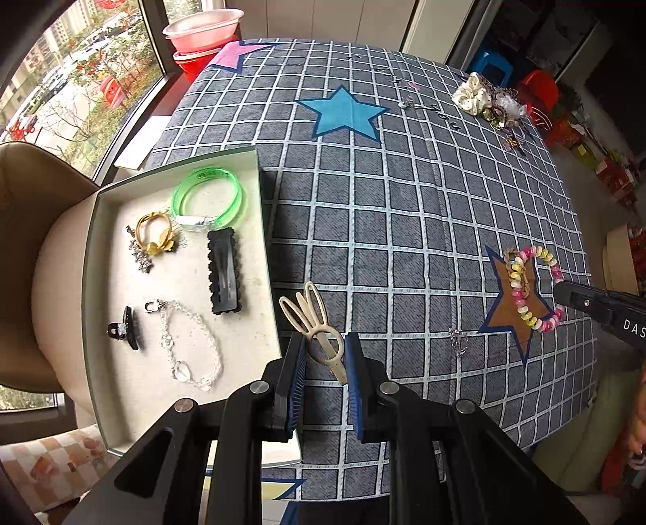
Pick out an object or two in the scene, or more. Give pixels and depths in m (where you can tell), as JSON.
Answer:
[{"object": "tan chair", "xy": [36, 242]}, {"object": "open jewelry box", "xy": [253, 252], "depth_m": 0.228}, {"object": "black hair clip", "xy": [224, 277], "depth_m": 0.212}, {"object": "silver chain", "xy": [190, 343]}, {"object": "green bangle", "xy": [208, 198]}, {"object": "small silver charm", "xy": [458, 341], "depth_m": 0.227}]

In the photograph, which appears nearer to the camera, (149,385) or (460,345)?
(149,385)

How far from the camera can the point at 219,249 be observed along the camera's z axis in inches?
8.57

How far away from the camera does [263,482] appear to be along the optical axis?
0.566 feet

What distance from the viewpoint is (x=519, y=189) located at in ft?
0.970

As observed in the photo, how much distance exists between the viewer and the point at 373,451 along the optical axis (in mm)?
193

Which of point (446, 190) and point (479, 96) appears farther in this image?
point (479, 96)

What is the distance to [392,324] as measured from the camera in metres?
0.227

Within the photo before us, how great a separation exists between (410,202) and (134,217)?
1.058ft

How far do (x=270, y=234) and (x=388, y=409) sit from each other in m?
0.201

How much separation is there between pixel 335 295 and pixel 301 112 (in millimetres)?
252

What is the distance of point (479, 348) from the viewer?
0.744ft

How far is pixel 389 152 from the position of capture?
0.911 ft

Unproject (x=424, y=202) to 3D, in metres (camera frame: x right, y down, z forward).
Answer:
(0.113, -0.085, 0.261)

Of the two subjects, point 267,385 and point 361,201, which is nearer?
point 267,385

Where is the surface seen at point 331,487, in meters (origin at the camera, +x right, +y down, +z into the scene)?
(0.005, 0.205, 0.177)

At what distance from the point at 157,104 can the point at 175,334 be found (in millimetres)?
1331

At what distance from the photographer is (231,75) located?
30.5 centimetres
